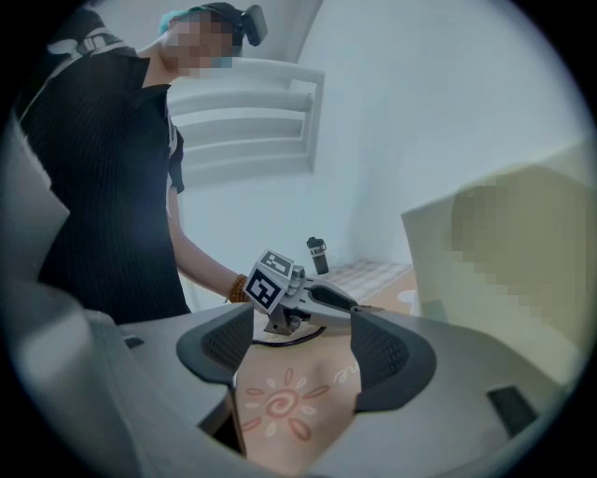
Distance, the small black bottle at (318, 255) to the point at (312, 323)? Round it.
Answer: 57 cm.
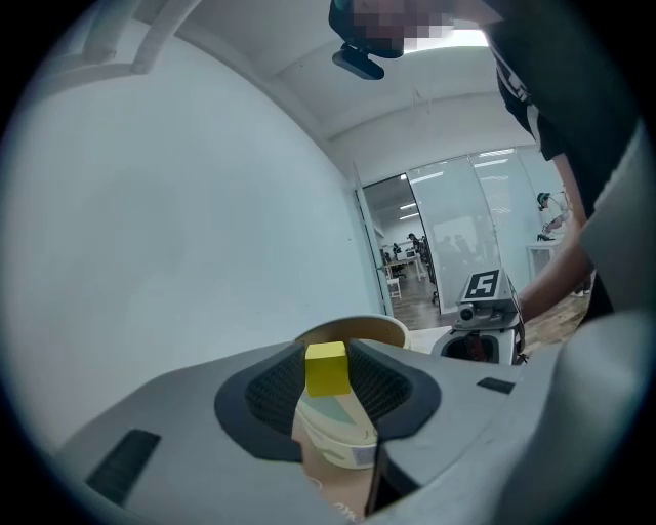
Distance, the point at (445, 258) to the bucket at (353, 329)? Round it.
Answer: 285 cm.
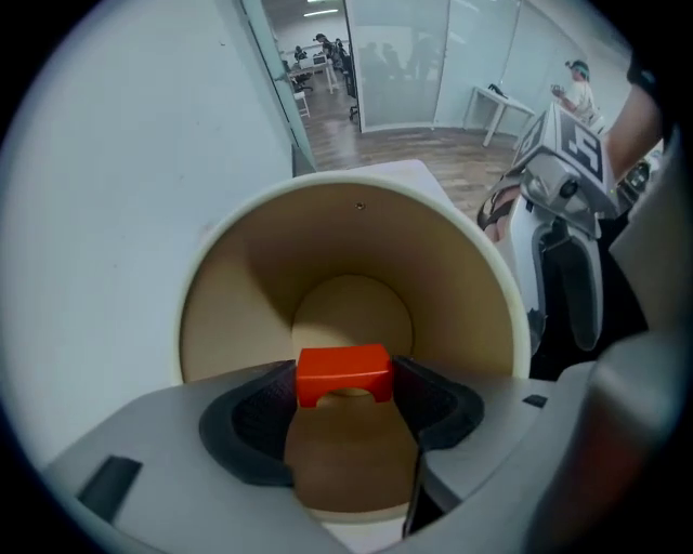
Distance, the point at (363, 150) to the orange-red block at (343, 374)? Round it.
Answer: 255 cm.
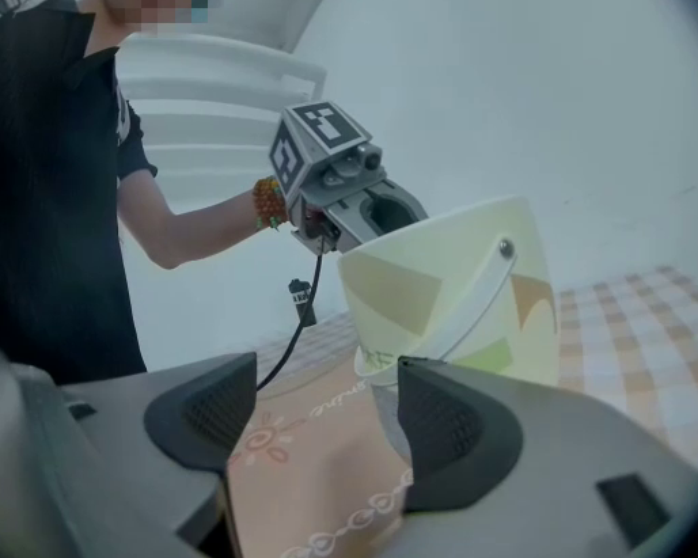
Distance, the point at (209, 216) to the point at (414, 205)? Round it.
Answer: 28 cm.
